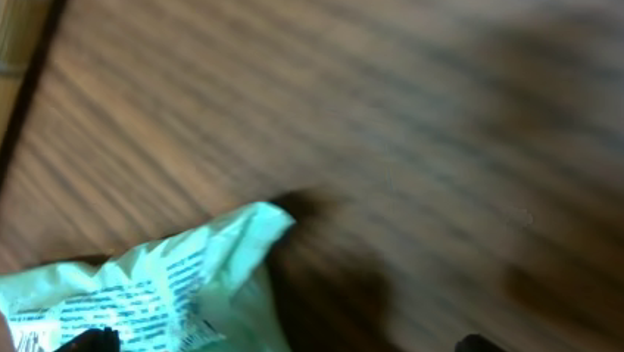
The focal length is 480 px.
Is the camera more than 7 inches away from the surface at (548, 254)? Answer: no
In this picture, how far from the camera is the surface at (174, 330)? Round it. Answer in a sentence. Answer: I'd estimate 4 inches.
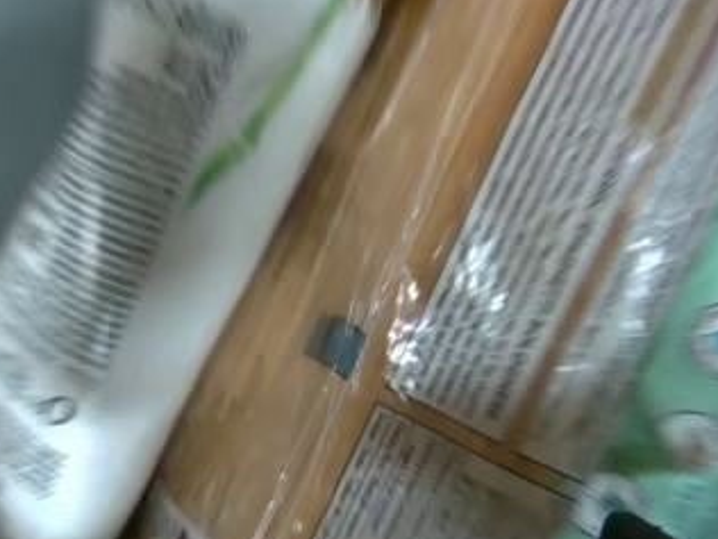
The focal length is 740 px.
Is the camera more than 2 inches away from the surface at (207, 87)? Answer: yes
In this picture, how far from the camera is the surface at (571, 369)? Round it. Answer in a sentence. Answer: I'd estimate 5 inches.
